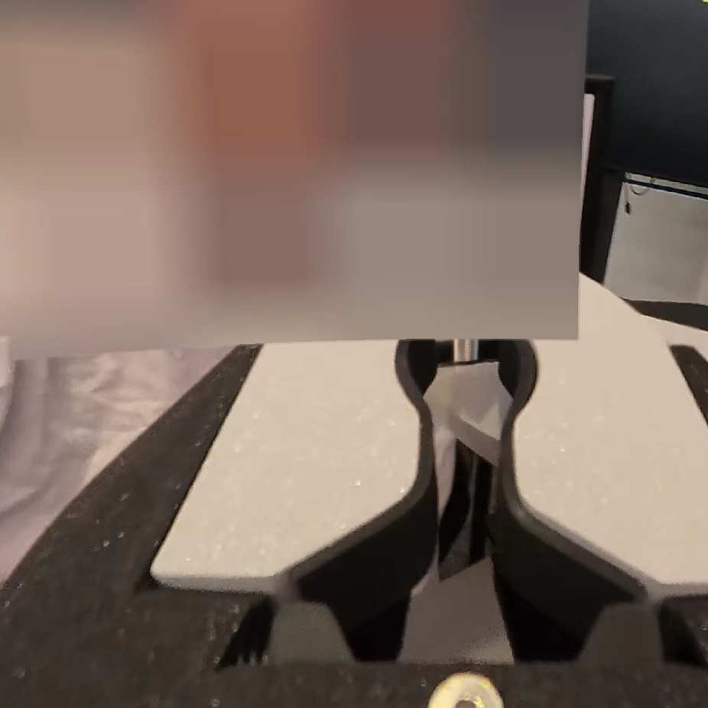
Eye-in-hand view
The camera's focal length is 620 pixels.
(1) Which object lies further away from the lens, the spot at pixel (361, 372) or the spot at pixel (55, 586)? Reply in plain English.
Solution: The spot at pixel (361, 372) is further away.
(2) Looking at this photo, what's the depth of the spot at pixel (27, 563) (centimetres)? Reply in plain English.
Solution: Estimated at 7.4 cm.
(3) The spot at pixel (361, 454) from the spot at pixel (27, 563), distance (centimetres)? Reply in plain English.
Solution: My estimate is 3.5 cm.
